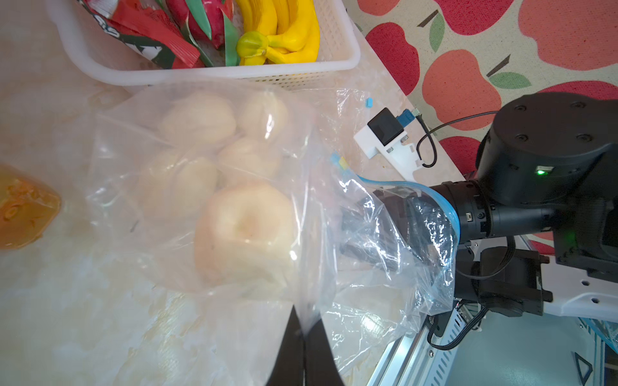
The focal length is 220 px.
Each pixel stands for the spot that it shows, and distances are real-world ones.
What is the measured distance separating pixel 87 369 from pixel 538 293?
52.9 cm

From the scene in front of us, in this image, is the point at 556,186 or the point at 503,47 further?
the point at 503,47

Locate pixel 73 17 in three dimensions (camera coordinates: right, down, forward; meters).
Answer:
(-0.208, -0.144, 0.193)

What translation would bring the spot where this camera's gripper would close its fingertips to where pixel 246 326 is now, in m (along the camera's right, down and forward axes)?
(-0.076, 0.115, 0.181)

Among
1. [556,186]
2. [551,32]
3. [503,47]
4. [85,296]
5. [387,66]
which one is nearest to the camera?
[556,186]

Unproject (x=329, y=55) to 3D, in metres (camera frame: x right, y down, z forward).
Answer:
(0.043, -0.216, 0.372)

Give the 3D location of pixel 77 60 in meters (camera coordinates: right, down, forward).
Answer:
(-0.198, -0.104, 0.187)

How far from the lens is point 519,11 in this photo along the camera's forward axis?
0.39 m

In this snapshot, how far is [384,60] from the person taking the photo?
0.59 meters

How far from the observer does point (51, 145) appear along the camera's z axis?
0.25 meters

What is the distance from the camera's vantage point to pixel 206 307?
0.870 ft

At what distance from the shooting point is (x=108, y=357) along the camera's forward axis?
8.72 inches

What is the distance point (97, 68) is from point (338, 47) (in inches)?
12.44

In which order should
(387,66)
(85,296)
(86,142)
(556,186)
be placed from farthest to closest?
(387,66) → (86,142) → (85,296) → (556,186)

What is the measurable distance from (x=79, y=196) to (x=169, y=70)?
0.561 feet

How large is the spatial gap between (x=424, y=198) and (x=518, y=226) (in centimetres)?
8.5

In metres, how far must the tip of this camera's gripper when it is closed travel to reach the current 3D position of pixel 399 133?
0.20

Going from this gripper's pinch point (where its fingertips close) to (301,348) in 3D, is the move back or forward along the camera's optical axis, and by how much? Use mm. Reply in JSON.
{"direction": "back", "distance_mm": 27}

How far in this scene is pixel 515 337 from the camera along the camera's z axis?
1.550 feet

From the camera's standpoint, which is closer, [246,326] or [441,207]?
[441,207]

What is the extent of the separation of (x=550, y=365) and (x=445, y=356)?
34.3 centimetres

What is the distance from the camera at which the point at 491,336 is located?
1.459ft

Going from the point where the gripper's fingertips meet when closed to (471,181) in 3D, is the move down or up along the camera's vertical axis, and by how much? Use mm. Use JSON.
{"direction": "up", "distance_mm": 57}

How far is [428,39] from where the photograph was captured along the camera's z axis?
50.2 cm

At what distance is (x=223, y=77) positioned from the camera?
9.37 inches

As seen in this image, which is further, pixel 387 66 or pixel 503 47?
pixel 387 66

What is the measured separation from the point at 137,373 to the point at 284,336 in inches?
10.46
